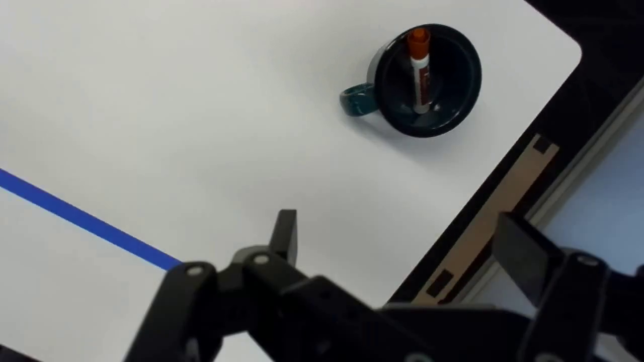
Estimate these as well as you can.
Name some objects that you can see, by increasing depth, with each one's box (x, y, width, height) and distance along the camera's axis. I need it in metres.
1. orange and white marker: [407, 28, 23, 86]; 0.321 m
2. dark green mug: [340, 24, 142, 113]; 0.382 m

